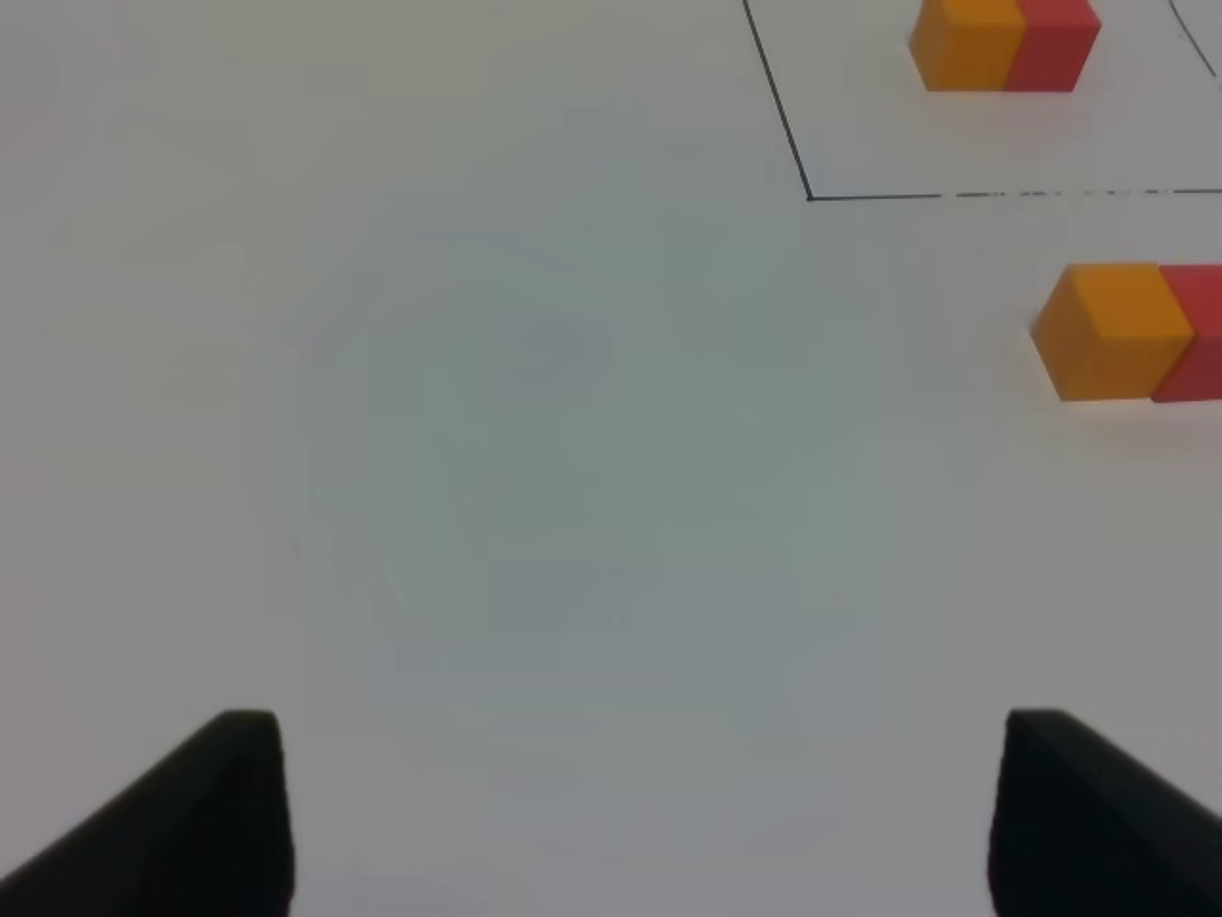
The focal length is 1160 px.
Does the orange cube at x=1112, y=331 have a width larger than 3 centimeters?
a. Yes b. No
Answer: a. Yes
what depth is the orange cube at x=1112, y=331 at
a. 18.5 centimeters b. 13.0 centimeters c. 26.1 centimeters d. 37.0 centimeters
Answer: d. 37.0 centimeters
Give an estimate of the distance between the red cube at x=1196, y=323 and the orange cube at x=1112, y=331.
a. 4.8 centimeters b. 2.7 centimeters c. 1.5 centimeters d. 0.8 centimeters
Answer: b. 2.7 centimeters
